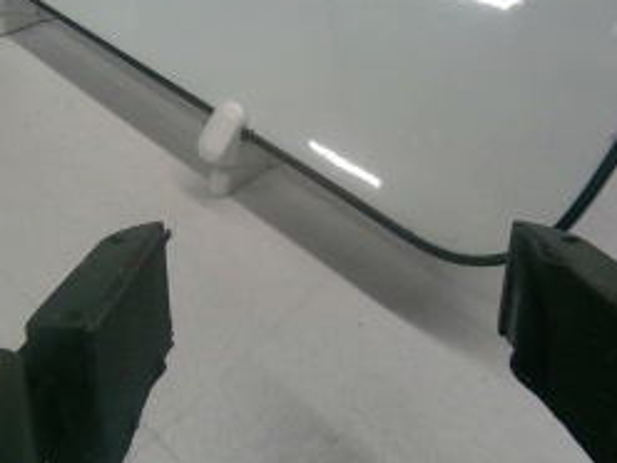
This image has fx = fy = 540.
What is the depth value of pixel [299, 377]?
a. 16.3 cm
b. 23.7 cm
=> a. 16.3 cm
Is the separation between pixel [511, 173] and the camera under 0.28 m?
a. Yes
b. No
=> a. Yes
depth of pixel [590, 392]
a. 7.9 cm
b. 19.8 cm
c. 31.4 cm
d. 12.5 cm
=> a. 7.9 cm
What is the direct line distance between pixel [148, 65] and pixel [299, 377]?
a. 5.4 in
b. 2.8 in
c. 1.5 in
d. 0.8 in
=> a. 5.4 in
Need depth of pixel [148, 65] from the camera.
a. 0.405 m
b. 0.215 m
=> b. 0.215 m
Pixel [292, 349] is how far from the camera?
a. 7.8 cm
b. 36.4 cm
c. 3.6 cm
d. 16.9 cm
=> d. 16.9 cm
